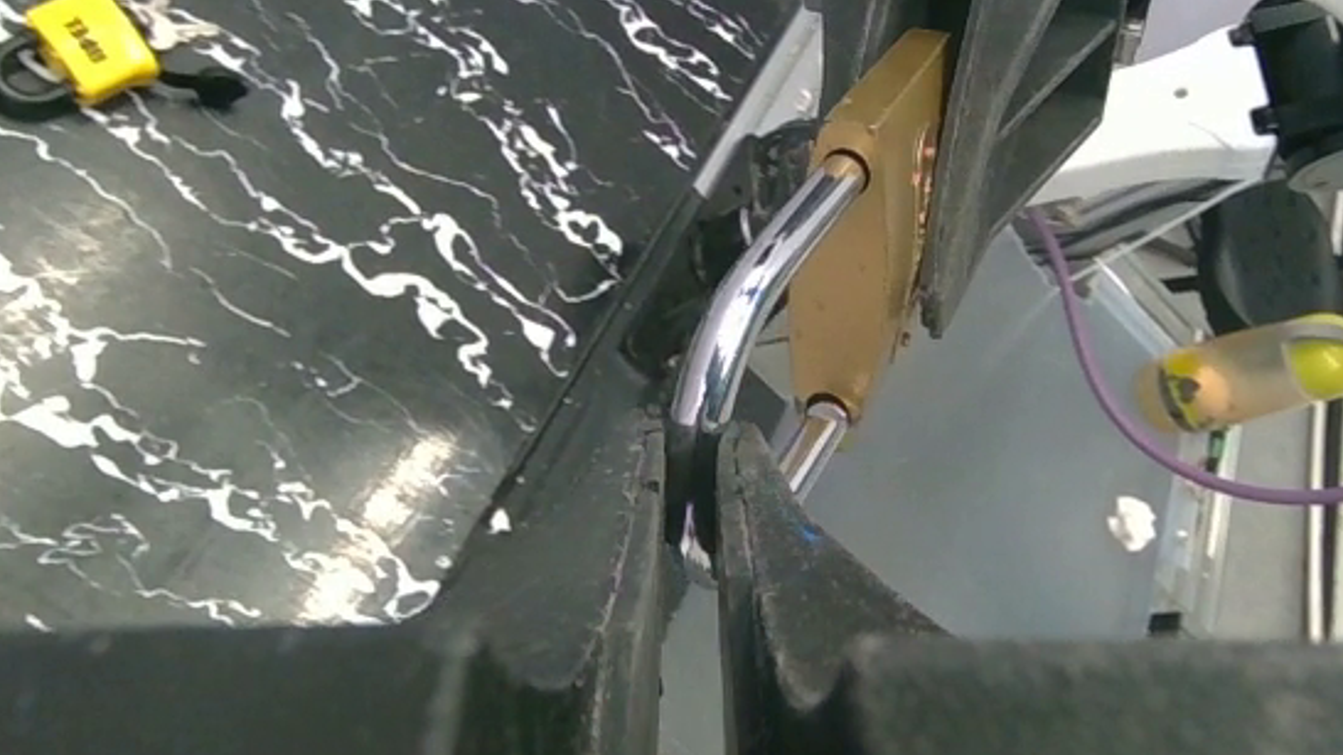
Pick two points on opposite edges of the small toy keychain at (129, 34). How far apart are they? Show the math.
Physical size ≈ 9.5 cm
Edges: (1, 42), (215, 30)
Apparent size = √((215 - 1)² + (42 - 30)²) = 214 px
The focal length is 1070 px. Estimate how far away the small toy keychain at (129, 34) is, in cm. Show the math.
Distance = focal length · physical size / apparent size = 1070 · 9.5 / 214 = 47.5 cm
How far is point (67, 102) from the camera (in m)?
0.479
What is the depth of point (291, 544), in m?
0.484
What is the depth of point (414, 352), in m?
0.546
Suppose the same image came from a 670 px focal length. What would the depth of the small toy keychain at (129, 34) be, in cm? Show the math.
Distance = focal length · physical size / apparent size = 670 · 9.5 / 214 = 29.7 cm
